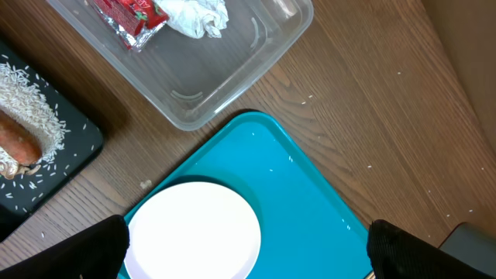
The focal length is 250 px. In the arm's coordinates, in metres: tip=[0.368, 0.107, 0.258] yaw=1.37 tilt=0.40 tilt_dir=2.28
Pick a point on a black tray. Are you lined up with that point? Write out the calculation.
Black tray: pixel (83, 140)
Going straight down, the gripper lands at: (200, 139)
Error right in the picture ≈ -0.139 m
Error up in the picture ≈ 0.003 m
Picture right, in the arm's axes = (cos(yaw), sin(yaw)) = (cos(1.37), sin(1.37)) = (0.199, 0.980)
Picture up, in the arm's axes = (-sin(yaw), cos(yaw)) = (-0.980, 0.199)
Move = error right × picture right + error up × picture up = -0.139 × (0.199, 0.980) + 0.003 × (-0.980, 0.199) = (-0.031, -0.136) m
Target = tip + move = (0.368, 0.107) + (-0.031, -0.136) = (0.337, -0.029) m
Distance to move = √((-0.031)² + (-0.136)²) = 0.139 m
Lined up (within 0.02 m)? 0.139 ≥ 0.02, so no
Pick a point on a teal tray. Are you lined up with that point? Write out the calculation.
Teal tray: pixel (252, 160)
Going straight down, the gripper lands at: (200, 139)
Error right in the picture ≈ 0.073 m
Error up in the picture ≈ -0.032 m
Picture right, in the arm's axes = (cos(yaw), sin(yaw)) = (cos(1.37), sin(1.37)) = (0.199, 0.980)
Picture up, in the arm's axes = (-sin(yaw), cos(yaw)) = (-0.980, 0.199)
Move = error right × picture right + error up × picture up = 0.073 × (0.199, 0.980) + (-0.032) × (-0.980, 0.199) = (0.046, 0.065) m
Target = tip + move = (0.368, 0.107) + (0.046, 0.065) = (0.414, 0.172) m
Distance to move = √(0.046² + 0.065²) = 0.080 m
Lined up (within 0.02 m)? 0.080 ≥ 0.02, so no
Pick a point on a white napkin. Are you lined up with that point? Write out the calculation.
White napkin: pixel (198, 15)
Going straight down, the gripper lands at: (200, 139)
Error right in the picture ≈ -0.004 m
Error up in the picture ≈ 0.144 m
Picture right, in the arm's axes = (cos(yaw), sin(yaw)) = (cos(1.37), sin(1.37)) = (0.199, 0.980)
Picture up, in the arm's axes = (-sin(yaw), cos(yaw)) = (-0.980, 0.199)
Move = error right × picture right + error up × picture up = -0.004 × (0.199, 0.980) + 0.144 × (-0.980, 0.199) = (-0.142, 0.025) m
Target = tip + move = (0.368, 0.107) + (-0.142, 0.025) = (0.226, 0.132) m
Distance to move = √((-0.142)² + 0.025²) = 0.144 m
Lined up (within 0.02 m)? 0.144 ≥ 0.02, so no
